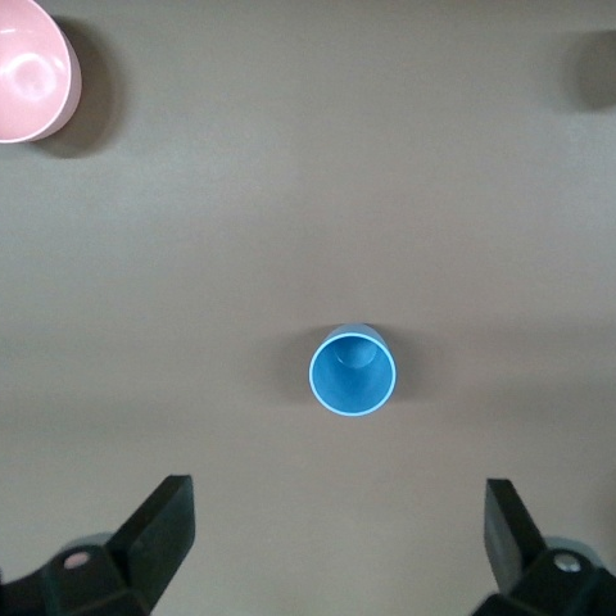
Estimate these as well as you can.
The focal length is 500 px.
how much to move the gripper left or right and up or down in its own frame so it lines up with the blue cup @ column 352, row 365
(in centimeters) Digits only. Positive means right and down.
-1.3, 4.7

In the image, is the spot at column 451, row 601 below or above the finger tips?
Below

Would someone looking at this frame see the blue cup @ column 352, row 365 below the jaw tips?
No

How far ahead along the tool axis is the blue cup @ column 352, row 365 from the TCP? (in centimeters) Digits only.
39.1

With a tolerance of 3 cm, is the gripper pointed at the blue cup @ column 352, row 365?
No

